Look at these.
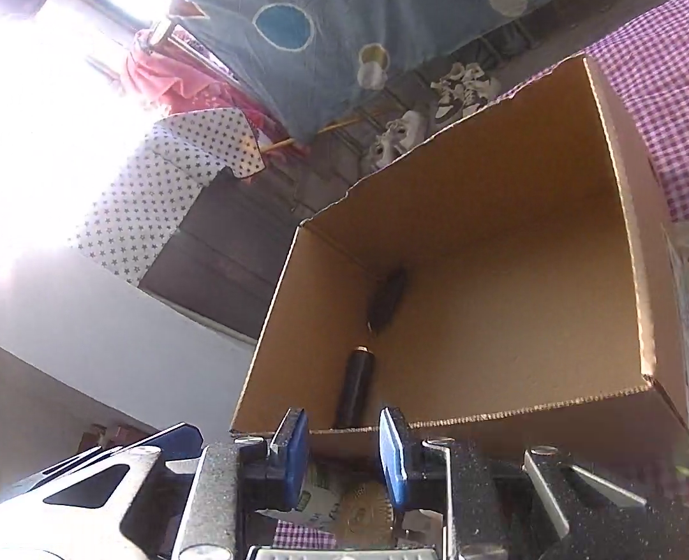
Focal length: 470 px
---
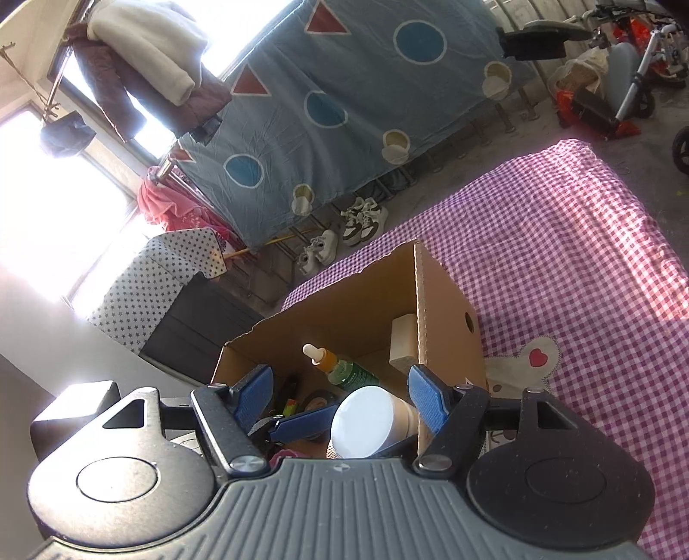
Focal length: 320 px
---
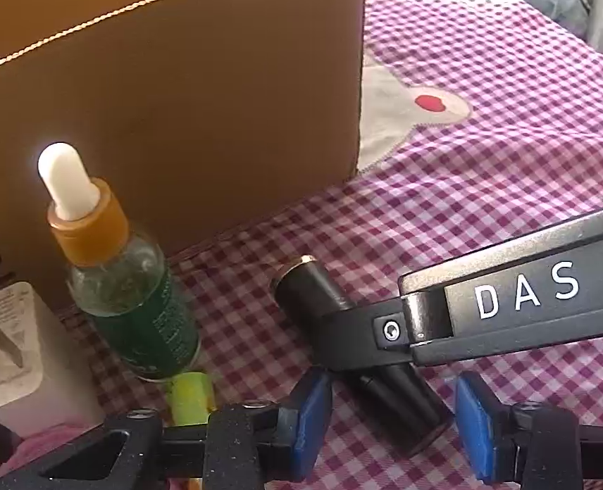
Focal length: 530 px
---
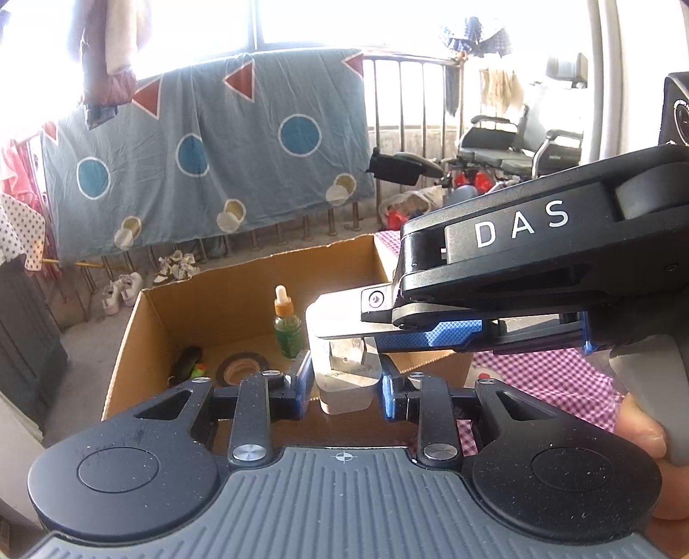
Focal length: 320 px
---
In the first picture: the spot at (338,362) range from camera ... 426mm
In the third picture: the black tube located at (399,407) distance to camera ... 148mm
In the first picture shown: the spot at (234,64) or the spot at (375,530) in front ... the spot at (375,530)
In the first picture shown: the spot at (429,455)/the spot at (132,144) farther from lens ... the spot at (132,144)
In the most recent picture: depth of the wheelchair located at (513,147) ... 1430mm
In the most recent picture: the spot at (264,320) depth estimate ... 398mm
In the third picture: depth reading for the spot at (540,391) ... 164mm
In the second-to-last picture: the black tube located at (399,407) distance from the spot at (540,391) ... 55mm
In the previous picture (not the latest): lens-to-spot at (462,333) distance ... 90mm
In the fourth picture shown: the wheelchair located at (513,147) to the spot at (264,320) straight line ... 1619mm
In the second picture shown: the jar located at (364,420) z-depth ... 182mm
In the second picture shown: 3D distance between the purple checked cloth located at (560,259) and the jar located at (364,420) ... 230mm
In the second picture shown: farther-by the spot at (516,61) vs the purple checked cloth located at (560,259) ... 680mm
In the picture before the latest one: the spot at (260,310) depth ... 194mm
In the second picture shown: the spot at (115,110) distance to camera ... 681mm
